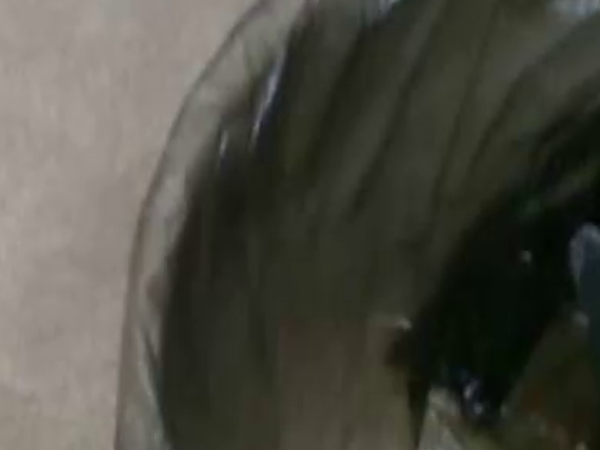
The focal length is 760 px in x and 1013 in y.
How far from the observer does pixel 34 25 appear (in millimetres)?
503

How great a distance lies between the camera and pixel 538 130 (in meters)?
0.290

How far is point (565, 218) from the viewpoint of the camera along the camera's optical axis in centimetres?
31.4

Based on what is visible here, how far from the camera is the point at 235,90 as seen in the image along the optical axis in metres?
0.220

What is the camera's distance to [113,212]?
0.458 metres

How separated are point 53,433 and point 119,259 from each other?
0.093 m

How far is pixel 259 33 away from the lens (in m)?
0.225

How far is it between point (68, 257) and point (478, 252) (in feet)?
0.768

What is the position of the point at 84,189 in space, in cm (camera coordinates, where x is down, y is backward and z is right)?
(-1.6, -46.1, -13.4)

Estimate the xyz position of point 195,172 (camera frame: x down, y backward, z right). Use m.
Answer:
(-0.011, -0.208, -0.029)

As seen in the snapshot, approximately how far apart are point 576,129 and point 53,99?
0.325m

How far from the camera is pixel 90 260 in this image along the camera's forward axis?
44.0 cm

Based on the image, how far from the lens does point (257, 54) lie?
22.4 centimetres

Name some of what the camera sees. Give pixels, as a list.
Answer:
- trash can (356, 300)
